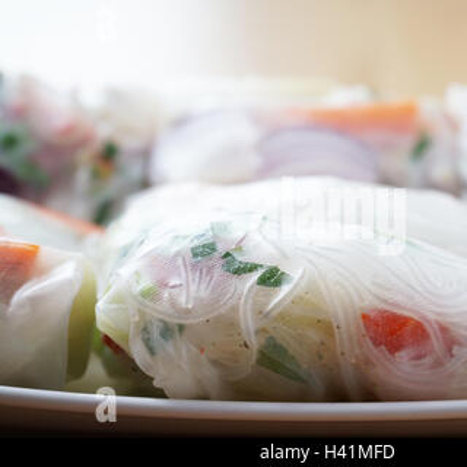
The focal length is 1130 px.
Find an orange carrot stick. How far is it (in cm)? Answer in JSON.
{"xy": [365, 117], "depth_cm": 41.4}
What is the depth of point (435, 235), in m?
0.300
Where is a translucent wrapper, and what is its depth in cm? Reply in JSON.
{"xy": [307, 315], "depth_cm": 24.6}
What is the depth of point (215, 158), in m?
0.402
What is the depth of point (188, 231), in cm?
25.9
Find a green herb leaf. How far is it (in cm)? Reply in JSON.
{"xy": [279, 361], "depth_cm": 24.7}
